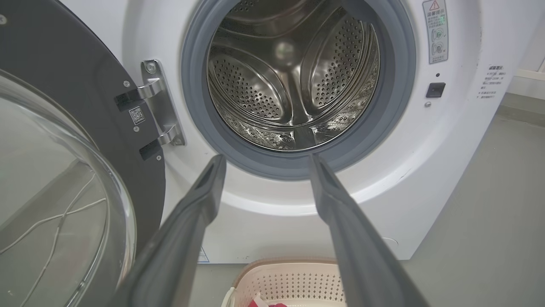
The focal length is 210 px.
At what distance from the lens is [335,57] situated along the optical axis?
2.247 ft

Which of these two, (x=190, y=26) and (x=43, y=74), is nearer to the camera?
(x=43, y=74)

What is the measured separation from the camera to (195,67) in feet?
0.975

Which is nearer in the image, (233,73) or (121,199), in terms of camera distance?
(121,199)

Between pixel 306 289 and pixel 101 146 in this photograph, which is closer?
pixel 101 146

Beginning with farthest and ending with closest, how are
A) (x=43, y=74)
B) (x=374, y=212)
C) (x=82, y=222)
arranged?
1. (x=374, y=212)
2. (x=82, y=222)
3. (x=43, y=74)

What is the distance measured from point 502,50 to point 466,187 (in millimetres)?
713

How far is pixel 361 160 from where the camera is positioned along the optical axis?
1.256 feet

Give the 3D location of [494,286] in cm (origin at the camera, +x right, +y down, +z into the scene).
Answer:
(55.4, 34.8, 48.1)

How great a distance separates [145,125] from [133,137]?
0.081 ft

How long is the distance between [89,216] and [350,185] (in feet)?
1.349

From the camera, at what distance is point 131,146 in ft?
0.894

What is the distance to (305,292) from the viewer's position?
0.487m

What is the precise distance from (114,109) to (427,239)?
806 mm

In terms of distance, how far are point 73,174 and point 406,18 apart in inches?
16.99

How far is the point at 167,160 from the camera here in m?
0.372

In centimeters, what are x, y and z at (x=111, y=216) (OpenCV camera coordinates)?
(-18.8, 8.1, 23.7)

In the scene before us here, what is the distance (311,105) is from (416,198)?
0.481 metres

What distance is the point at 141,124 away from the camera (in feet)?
0.922

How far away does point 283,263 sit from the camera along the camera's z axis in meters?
0.446

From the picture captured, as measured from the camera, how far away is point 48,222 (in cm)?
21.0

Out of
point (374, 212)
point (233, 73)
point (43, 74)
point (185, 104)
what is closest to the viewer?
point (43, 74)

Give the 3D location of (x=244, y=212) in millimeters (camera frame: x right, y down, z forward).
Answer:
(-59, 137, 437)
